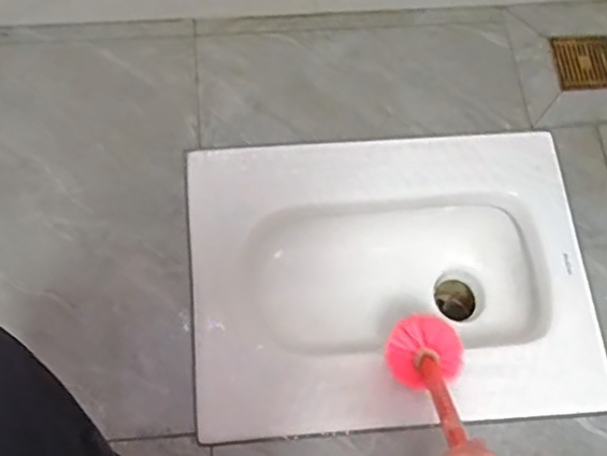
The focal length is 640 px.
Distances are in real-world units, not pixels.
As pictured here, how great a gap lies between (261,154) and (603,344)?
545mm

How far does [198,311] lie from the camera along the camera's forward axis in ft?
2.76

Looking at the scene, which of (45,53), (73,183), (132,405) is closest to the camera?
(132,405)

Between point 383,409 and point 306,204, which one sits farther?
point 306,204

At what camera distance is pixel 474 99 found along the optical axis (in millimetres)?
991

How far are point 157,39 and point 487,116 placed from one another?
0.52m

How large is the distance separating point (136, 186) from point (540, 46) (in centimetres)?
66.8

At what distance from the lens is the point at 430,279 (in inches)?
39.60

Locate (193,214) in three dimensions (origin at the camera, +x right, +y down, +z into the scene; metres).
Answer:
(-0.154, -0.018, 0.896)

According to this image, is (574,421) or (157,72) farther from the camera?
(157,72)

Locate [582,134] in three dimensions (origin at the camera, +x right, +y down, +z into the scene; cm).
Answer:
(42.3, -13.9, 97.6)

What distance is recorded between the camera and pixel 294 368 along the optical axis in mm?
829

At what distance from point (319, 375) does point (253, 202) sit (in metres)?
0.27

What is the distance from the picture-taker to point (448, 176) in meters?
0.93

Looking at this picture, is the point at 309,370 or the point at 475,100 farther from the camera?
the point at 475,100

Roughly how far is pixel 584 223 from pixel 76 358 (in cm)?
72.1

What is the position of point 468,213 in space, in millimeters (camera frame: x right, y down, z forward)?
(253, -21, 976)

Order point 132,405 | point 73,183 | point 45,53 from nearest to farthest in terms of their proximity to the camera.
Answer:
1. point 132,405
2. point 73,183
3. point 45,53

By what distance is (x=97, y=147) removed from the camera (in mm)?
934

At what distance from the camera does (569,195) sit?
3.054ft

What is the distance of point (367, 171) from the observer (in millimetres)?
934

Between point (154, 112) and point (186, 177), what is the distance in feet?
0.39

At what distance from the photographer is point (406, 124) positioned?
3.156ft
